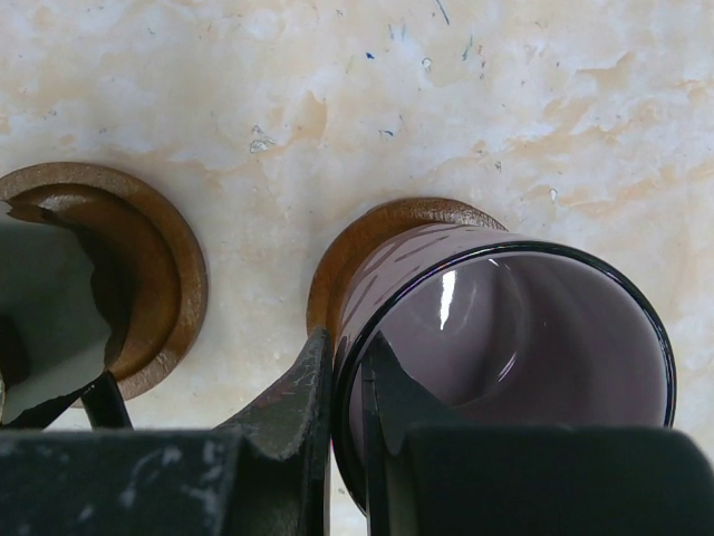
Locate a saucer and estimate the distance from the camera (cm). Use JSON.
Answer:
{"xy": [385, 223], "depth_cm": 21.5}

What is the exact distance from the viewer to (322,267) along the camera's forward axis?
222 millimetres

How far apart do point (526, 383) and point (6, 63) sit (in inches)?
9.90

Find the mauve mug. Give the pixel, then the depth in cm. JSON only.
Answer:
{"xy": [519, 324], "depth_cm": 18.7}

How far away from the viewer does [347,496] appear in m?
0.243

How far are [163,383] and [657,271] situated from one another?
24.6cm

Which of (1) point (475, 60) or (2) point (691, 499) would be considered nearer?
(2) point (691, 499)

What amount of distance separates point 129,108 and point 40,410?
0.451 feet

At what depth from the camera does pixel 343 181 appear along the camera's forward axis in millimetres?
220

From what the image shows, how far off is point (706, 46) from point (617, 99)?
1.91 inches

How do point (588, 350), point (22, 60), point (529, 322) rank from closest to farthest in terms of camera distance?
point (588, 350) → point (529, 322) → point (22, 60)

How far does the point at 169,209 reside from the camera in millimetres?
212

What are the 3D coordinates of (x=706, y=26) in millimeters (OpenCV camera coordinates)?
(162, -112, 218)

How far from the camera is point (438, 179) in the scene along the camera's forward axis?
22.2cm

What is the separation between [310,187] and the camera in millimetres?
220

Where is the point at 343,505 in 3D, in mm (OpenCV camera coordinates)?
(-7, 120, 243)

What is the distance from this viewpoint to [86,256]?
0.582ft

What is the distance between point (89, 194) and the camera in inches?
8.15

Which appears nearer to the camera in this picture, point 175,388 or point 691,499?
point 691,499
